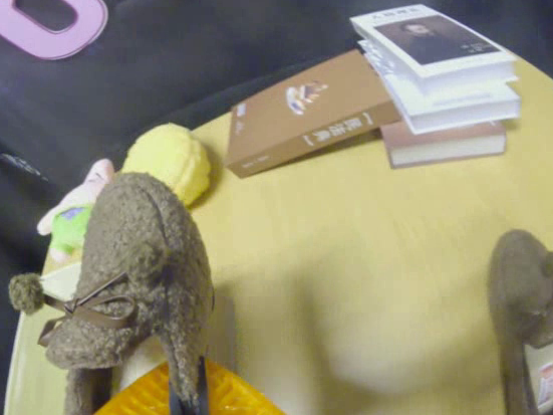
Q1. Checking: how far is the spot at pixel x=421, y=260 from my camera right now?
A1. 35 centimetres.

Q2. Checking: how far is the spot at pixel x=421, y=139 from my camera right now?
A2. 39 centimetres.

Q3. Checking: how far is the spot at pixel x=426, y=218 from my camera right now?
A3. 37 centimetres.

Q4. Checking: how far is the spot at pixel x=7, y=112 from my camera right now?
A4. 68 centimetres.

Q5. Checking: how far is the spot at pixel x=36, y=186 from my camera right now?
A5. 84 centimetres.

Q6. Checking: how far is the spot at pixel x=320, y=354 from my camera right now?
A6. 33 centimetres.

